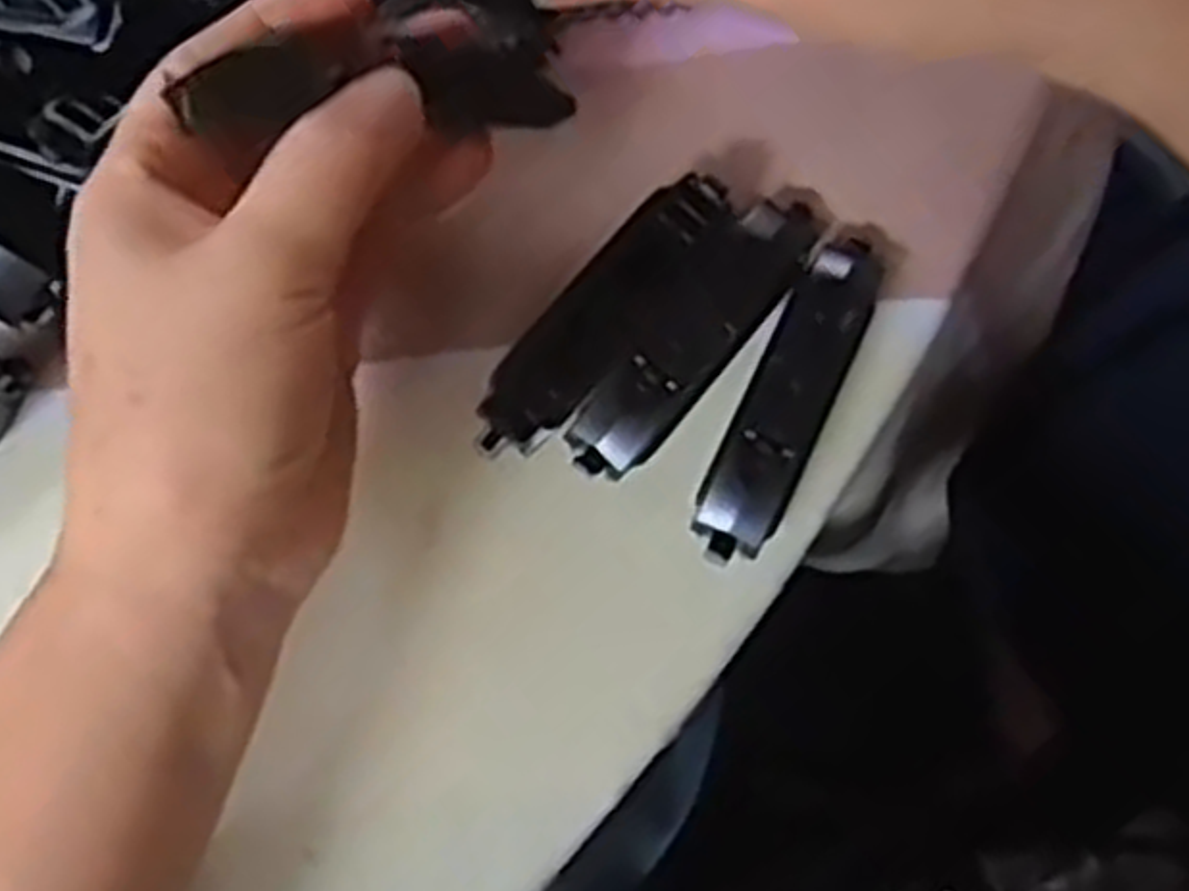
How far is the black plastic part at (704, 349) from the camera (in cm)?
33.0
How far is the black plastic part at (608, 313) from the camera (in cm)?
33.1
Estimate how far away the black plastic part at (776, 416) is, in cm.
32.6
